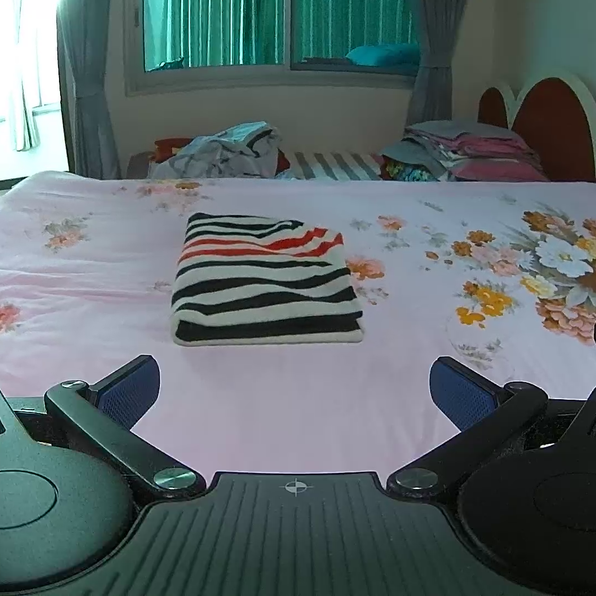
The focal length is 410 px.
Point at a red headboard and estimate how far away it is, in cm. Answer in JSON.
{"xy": [566, 128], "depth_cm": 144.7}
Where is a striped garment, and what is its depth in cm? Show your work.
Location: (266, 279)
Edges: (174, 280), (351, 277)
Apparent span = sqrt((351 - 174)^2 + (280 - 277)^2) = 177 px
Real span ≈ 21.5 cm
Distance = focal length * real span / apparent span = 410 * 21.5 / 177 = 49.8 cm
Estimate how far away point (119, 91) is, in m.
1.950
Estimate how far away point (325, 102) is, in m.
2.123
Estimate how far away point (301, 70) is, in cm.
206.5
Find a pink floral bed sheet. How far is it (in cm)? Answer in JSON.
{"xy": [76, 299], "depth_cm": 49.8}
